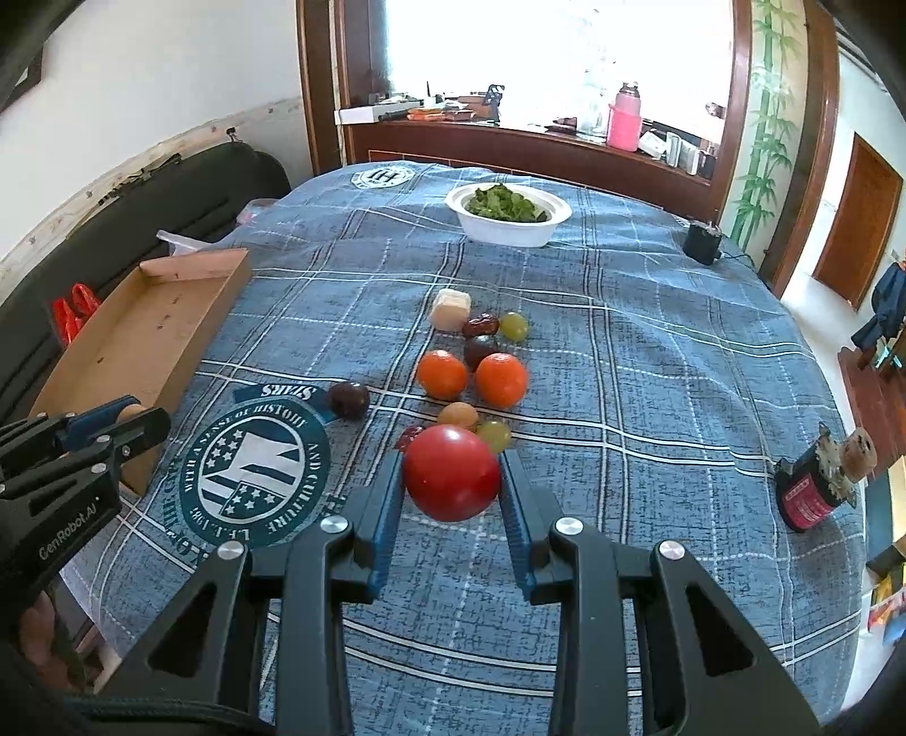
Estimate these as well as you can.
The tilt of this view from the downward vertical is 44°.
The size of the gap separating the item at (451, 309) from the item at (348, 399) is 8.7 cm.
